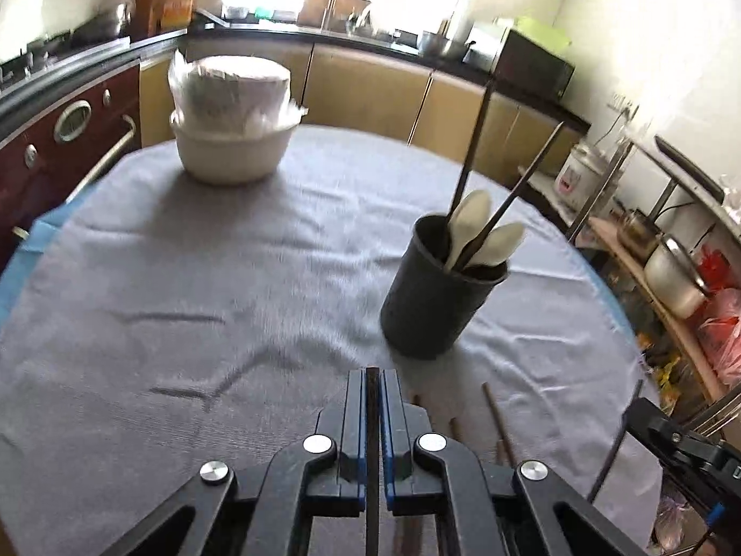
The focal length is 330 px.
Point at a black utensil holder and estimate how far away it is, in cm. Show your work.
Pixel: (428, 305)
Opposite edges: (399, 266), (469, 321)
Apparent size = √((469 − 399)² + (321 − 266)²) = 89 px
True size ≈ 7.0 cm
Distance = focal length × true size / apparent size = 330 × 7.0 / 89 = 26.0 cm
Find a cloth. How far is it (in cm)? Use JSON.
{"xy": [186, 324], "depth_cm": 24.7}
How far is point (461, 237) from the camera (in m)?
0.258
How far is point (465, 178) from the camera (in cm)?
25.2
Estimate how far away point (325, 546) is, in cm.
16.4
